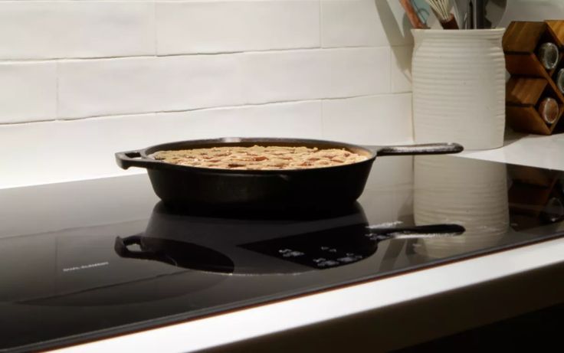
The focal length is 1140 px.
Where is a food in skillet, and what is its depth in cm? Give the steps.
Position in the image: (260, 158)
Edge pixels: (149, 156), (367, 158)
Size in the image = √((367 − 149)² + (158 − 156)²) = 218 px
True size ≈ 25.1 cm
Distance = focal length × true size / size in the image = 1140 × 25.1 / 218 = 131.3 cm
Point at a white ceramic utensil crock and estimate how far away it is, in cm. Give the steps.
Position in the image: (460, 86)
Edge pixels: (454, 31), (466, 148)
Size in the image = √((466 − 454)² + (148 − 31)²) = 118 px
True size ≈ 17.6 cm
Distance = focal length × true size / size in the image = 1140 × 17.6 / 118 = 170.0 cm
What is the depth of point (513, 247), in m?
1.12
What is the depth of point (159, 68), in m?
1.56
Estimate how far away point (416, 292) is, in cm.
100.2
